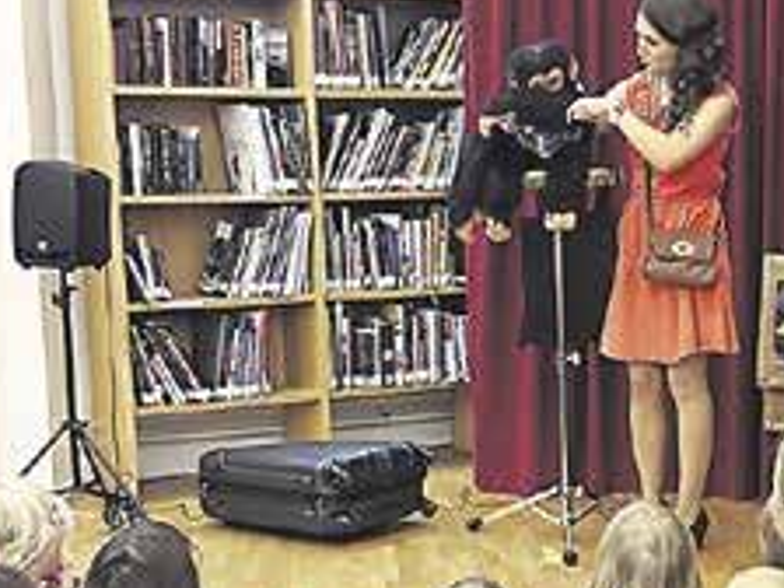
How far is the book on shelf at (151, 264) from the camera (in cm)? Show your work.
Endpoints: (139, 232), (149, 304)
Actual size ≈ 24.4 cm
Size in pixels = √((149 − 139)² + (304 − 232)²) = 73 px
Focal length ≈ 2010 px
Distance from the camera = focal length × actual size ÷ size in pixels = 2010 × 24.4 ÷ 73 = 671.8 cm
